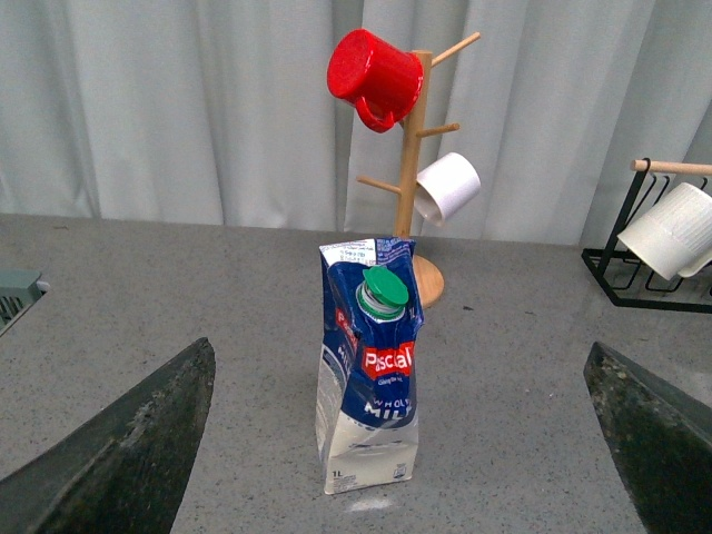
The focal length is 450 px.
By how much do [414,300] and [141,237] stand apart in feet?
1.810

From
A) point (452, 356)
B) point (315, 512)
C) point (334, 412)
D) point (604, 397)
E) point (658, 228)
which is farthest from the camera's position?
point (658, 228)

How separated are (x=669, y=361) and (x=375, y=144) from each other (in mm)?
459

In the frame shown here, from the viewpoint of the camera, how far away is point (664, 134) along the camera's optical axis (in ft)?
2.070

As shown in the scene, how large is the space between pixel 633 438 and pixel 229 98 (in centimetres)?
65.5

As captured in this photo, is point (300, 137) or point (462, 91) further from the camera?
point (300, 137)

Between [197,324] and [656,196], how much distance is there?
626mm

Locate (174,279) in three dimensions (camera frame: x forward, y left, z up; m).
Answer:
(0.596, 0.243, -0.008)

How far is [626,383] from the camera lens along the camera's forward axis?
8.6 centimetres

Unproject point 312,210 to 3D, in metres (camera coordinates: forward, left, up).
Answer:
(0.711, 0.069, 0.101)

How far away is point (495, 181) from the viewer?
685 mm

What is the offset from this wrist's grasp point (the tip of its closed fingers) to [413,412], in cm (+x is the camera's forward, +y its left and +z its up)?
(19.4, -2.8, -7.4)

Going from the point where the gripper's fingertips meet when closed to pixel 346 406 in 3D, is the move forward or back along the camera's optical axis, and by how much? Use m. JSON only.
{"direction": "forward", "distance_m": 0.192}

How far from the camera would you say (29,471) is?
0.062 m

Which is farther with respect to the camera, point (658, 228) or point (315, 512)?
point (658, 228)

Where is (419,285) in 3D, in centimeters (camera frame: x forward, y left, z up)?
(59.5, -8.6, -1.5)

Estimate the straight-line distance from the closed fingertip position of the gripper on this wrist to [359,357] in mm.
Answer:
169

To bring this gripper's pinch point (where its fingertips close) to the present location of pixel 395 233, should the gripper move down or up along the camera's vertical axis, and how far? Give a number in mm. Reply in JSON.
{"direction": "up", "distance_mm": 71}

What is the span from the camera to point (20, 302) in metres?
0.575

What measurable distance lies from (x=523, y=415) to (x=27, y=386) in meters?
0.491

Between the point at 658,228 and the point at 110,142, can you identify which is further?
the point at 110,142

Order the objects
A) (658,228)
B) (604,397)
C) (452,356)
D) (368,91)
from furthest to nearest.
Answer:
(658,228), (452,356), (368,91), (604,397)

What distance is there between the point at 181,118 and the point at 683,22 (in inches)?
26.67

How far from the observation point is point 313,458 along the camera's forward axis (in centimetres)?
38.7

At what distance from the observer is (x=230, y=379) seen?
1.498 ft

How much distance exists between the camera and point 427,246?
27.83 inches

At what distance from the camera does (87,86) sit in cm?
61.2
